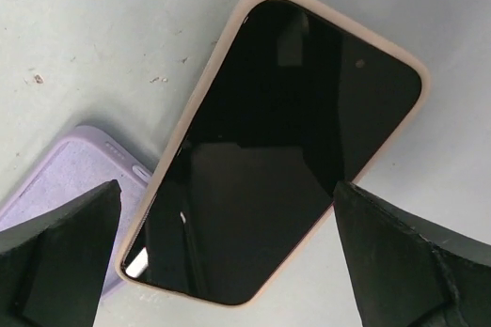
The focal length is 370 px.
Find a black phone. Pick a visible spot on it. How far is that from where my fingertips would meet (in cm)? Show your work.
Where the fingertips would meet: at (227, 187), depth ≈ 14.9 cm
Black phone: at (302, 94), depth ≈ 13.5 cm
Ahead = object depth - fingertip depth = 13.5 - 14.9 = -1.4 cm
Right of the fingertips ≈ 2.8 cm
Down from the fingertips ≈ -3.6 cm
Distance = √(ahead² + right² + down²) = √((-1.4)² + 2.8² + (-3.6)²) = 4.8 cm
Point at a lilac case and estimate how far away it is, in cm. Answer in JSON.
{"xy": [87, 158], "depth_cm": 17.8}
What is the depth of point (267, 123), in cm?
14.1
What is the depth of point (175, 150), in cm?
15.0
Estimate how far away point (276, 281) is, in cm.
19.5
